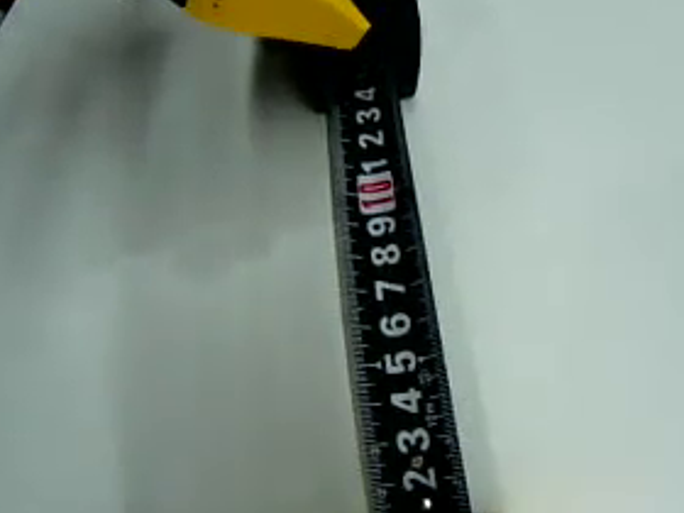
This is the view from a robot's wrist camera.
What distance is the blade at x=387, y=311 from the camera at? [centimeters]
approximately 12.3 centimeters

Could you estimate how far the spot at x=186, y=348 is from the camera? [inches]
approximately 6.1 inches

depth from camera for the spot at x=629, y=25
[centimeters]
approximately 17.1 centimeters

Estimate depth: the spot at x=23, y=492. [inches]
approximately 5.8 inches

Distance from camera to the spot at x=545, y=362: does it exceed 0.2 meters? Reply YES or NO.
NO

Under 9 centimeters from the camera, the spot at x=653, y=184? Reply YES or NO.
NO

